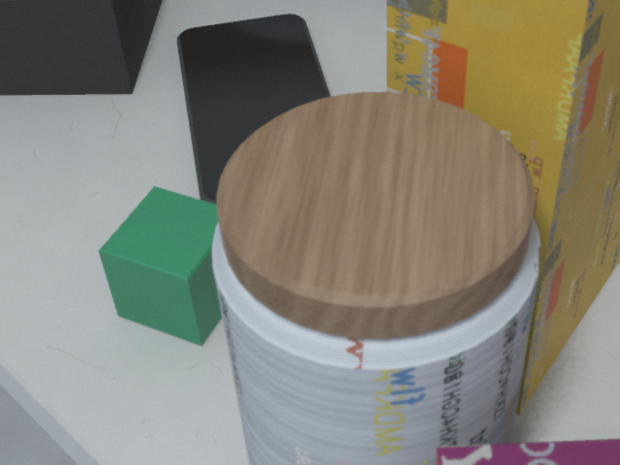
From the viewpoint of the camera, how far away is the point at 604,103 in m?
0.275

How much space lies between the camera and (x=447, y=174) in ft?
0.781

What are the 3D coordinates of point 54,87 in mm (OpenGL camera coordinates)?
(-132, 75, -498)

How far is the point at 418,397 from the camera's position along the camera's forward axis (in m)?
0.230

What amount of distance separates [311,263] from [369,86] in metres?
0.286

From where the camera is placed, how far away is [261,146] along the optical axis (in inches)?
9.84

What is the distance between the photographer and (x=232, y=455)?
1.115 ft

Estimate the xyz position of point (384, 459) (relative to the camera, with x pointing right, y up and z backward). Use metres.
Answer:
(0.019, -0.059, -0.248)

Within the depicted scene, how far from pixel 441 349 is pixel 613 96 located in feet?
0.349

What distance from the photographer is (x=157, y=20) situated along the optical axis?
548 millimetres

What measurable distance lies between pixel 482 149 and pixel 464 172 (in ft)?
0.034

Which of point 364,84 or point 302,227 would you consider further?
point 364,84

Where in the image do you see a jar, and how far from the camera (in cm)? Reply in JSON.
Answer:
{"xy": [375, 281], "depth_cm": 21.4}

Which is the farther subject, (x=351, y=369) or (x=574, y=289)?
(x=574, y=289)

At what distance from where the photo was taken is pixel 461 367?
0.748 feet

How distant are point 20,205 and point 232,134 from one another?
104 mm

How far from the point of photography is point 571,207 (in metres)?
0.290

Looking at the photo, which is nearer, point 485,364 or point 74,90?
point 485,364
